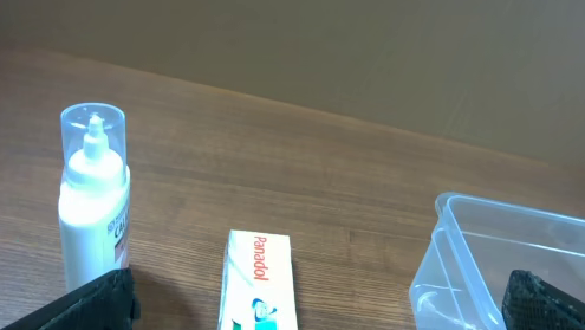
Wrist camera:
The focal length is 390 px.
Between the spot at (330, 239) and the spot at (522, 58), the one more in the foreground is the spot at (330, 239).
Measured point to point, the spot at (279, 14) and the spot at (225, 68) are 11.6 centimetres apart.
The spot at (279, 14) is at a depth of 53.8 centimetres.
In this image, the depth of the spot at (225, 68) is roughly 58.6 centimetres.
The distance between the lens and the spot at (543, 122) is 60.3 centimetres.
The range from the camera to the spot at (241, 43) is 56.4 centimetres.
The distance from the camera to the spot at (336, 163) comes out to 49.1 centimetres.
